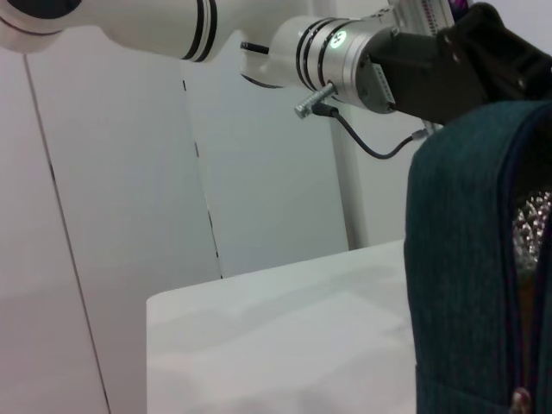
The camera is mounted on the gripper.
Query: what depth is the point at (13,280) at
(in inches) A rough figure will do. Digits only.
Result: 56
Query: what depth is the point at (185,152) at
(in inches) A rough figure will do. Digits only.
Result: 55
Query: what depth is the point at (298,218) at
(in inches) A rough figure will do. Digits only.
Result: 56
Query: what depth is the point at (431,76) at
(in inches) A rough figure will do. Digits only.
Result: 12
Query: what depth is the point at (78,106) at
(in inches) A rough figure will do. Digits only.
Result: 54
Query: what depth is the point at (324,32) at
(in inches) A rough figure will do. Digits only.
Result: 15
